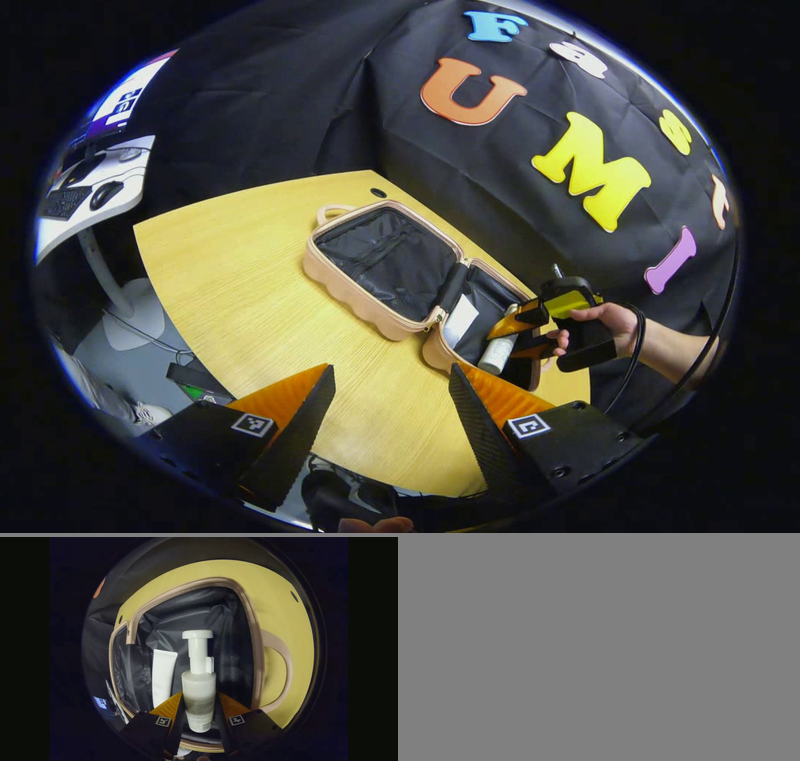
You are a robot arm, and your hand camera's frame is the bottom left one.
[request] In terms of distance to the camera, which is greater: pixel (198, 619) or pixel (246, 596)?
[reply] pixel (198, 619)
[request] I need the actual distance from pixel (164, 623) to pixel (195, 641), not the on-screen one.
[reply] 16.5 cm
[request] Can you see whether pixel (164, 623) or pixel (176, 717) is farther from the camera?
[reply] pixel (164, 623)
